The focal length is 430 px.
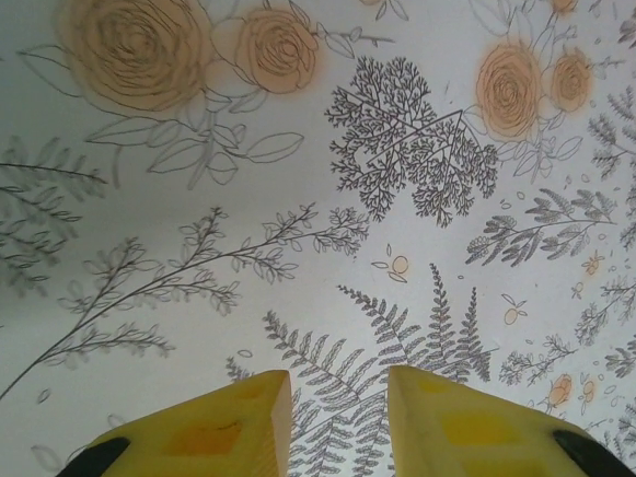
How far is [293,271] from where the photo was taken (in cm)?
15.0

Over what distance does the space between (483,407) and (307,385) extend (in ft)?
0.320

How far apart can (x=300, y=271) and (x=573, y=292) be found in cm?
15.8

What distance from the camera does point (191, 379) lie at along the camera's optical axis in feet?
0.459

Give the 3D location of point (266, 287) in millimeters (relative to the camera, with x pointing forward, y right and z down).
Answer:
(147, -17, 17)

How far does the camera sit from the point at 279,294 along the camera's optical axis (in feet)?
0.489

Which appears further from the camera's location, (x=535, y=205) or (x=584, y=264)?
(x=584, y=264)

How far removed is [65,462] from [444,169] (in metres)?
0.164

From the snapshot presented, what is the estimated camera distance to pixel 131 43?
0.391ft

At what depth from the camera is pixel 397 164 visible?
0.162m

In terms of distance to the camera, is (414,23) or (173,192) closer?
(173,192)

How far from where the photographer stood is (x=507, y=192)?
0.621 ft

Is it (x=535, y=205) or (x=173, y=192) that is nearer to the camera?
(x=173, y=192)

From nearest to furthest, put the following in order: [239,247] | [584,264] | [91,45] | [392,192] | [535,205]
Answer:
[91,45], [239,247], [392,192], [535,205], [584,264]

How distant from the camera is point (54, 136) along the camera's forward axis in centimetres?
11.5

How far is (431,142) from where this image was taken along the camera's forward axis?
16.8cm

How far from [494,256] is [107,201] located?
157mm

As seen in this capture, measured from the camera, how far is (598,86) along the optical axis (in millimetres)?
206

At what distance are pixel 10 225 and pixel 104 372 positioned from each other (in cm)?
4.9

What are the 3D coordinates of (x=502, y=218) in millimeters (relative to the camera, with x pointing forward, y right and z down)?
(190, 84, -9)

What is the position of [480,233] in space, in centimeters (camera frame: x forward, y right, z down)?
(18.5, 7.1, -0.2)

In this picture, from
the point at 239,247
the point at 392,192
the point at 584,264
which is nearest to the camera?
the point at 239,247

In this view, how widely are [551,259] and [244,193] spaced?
159 mm
